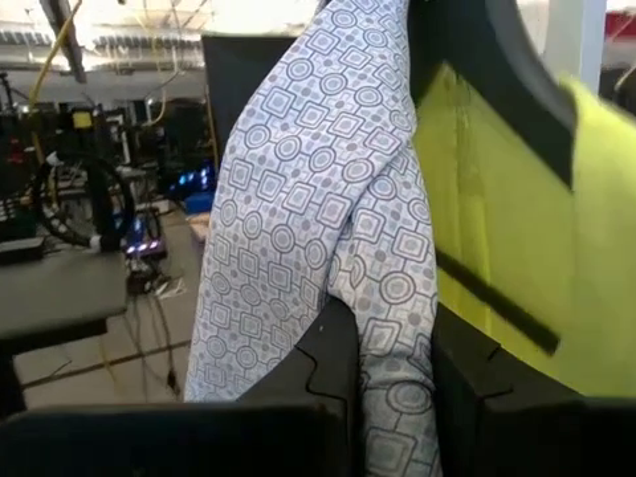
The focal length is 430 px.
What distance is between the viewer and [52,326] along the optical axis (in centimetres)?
82.9

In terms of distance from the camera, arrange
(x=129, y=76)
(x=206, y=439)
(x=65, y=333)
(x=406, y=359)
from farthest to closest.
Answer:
(x=129, y=76) → (x=65, y=333) → (x=406, y=359) → (x=206, y=439)

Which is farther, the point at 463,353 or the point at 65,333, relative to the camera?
the point at 65,333

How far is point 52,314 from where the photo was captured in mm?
858

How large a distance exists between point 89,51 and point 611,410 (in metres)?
4.723

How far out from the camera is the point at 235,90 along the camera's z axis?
88.5 cm

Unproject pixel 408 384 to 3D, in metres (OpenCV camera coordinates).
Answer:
(0.017, 0.027, 0.079)

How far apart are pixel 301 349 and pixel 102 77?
460.4 cm

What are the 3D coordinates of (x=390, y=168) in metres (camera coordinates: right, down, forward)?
(0.017, -0.016, 0.099)

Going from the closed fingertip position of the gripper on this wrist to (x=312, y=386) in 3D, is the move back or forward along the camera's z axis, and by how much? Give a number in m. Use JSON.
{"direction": "back", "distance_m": 0.047}

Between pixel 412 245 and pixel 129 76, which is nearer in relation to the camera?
pixel 412 245

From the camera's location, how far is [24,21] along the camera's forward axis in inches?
148.22

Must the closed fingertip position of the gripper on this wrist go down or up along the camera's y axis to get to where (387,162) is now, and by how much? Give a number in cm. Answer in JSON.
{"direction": "up", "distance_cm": 3.6}

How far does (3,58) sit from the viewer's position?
3776 millimetres

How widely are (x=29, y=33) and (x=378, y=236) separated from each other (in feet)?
15.727

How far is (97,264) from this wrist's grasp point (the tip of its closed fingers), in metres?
1.179

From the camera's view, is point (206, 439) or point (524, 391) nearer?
point (206, 439)

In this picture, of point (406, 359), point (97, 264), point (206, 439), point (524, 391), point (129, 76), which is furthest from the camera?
point (129, 76)

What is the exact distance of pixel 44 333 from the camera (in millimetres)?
825

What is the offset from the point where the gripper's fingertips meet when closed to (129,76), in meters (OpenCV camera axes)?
(-1.744, -1.510, 3.905)

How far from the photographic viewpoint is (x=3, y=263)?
3.899 feet

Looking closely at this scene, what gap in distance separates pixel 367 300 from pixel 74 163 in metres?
1.266

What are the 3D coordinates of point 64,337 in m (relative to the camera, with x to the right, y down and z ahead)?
(-0.485, 0.189, 0.845)

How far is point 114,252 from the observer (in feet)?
4.012

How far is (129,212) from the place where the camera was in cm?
121.5

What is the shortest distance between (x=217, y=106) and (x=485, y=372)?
0.895 m

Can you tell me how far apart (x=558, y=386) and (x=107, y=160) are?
4.216ft
